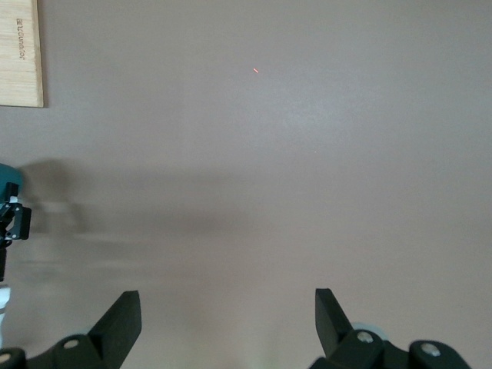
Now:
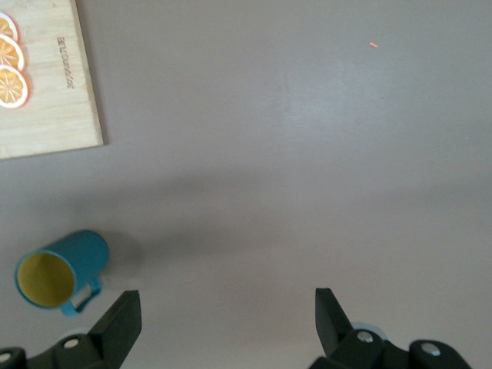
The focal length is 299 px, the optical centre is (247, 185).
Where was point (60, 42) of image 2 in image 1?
[18, 22]
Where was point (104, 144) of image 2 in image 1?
[44, 107]
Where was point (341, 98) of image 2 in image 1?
[227, 105]
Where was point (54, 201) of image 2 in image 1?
out of view
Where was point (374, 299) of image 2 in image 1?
[234, 262]
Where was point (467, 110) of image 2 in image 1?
[318, 131]
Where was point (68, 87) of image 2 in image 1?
[20, 58]
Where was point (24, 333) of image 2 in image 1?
out of view
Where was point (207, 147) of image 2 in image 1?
[123, 124]
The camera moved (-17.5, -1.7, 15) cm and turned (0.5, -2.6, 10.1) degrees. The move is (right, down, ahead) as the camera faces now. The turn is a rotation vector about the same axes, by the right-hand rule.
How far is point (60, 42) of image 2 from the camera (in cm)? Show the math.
Same point in image 1: (18, 22)
Lens distortion: small
Corrected for the turn = (18, 22) rotated by (-0.5, 2.6, -10.1) degrees = (16, 71)
Shift in x = 16 − 60 = -44 px
Pixels from centre = 16 − 247 = -231 px
Depth = (focal length × move right − pixels from centre × move ahead) / shift = (299 × (-17.5) − (-231) × 15) / (-44) = (-5232.5 − (-3465)) / (-44) = -1767.5 / (-44) = 40.2 cm
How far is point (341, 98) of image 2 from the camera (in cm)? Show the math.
Same point in image 1: (227, 105)
Lens distortion: small
Corrected for the turn = (227, 105) rotated by (-0.5, 2.6, -10.1) degrees = (227, 112)
Shift in x = 227 − 341 = -114 px
Pixels from centre = 227 − 247 = -20 px
Depth = (focal length × move right − pixels from centre × move ahead) / shift = (299 × (-17.5) − (-20) × 15) / (-114) = (-5232.5 − (-300)) / (-114) = -4932.5 / (-114) = 43.3 cm
